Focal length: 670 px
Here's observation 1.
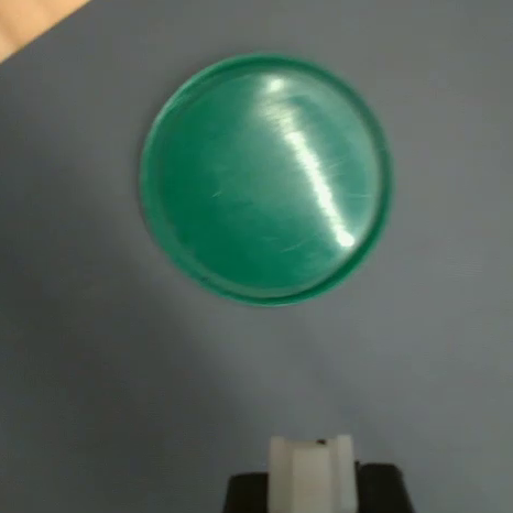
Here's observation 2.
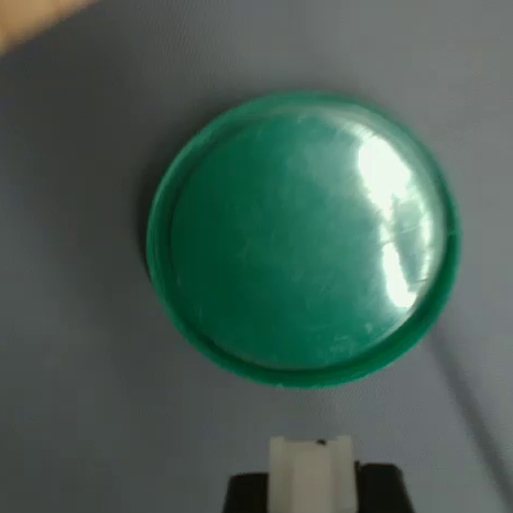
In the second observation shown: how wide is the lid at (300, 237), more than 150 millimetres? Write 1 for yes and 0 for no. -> 0
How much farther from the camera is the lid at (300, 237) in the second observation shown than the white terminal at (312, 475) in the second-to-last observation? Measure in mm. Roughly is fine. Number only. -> 85
